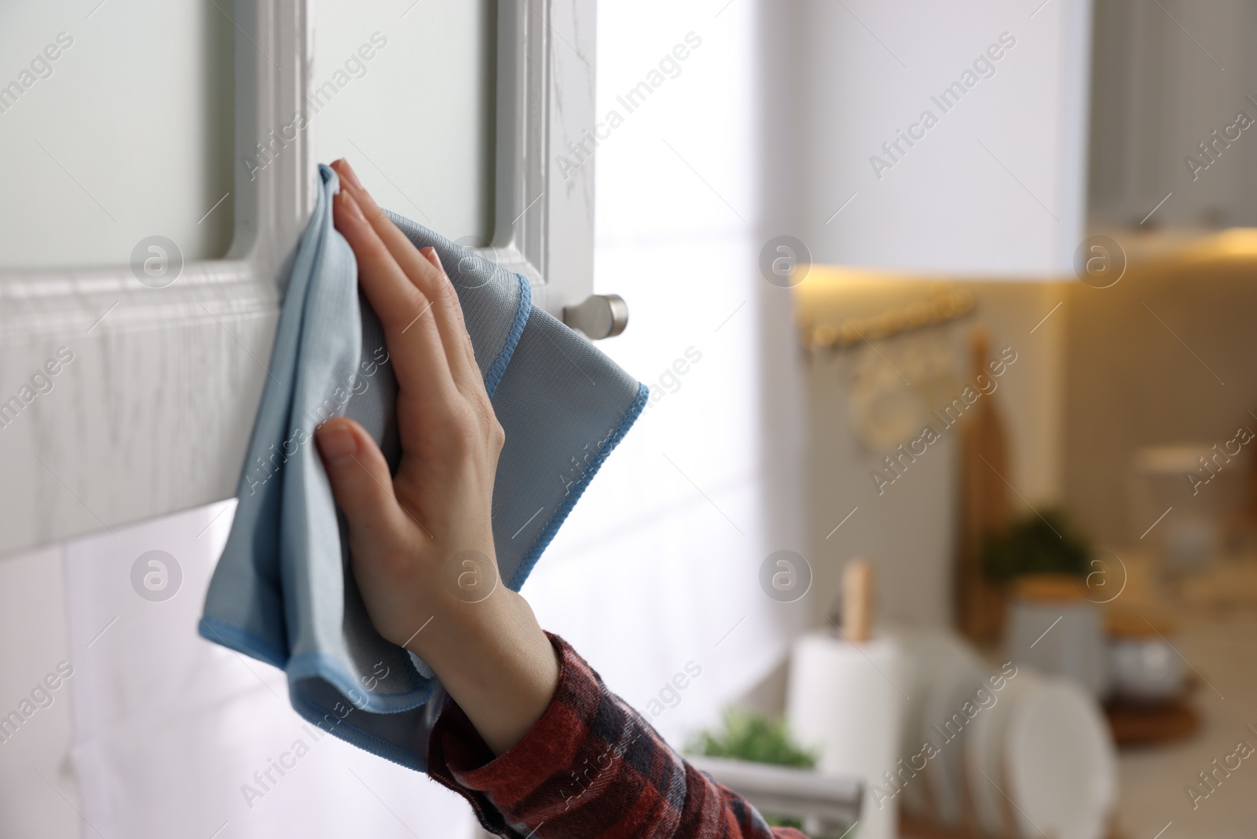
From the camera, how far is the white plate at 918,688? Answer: Somewhere near 1.83 m.
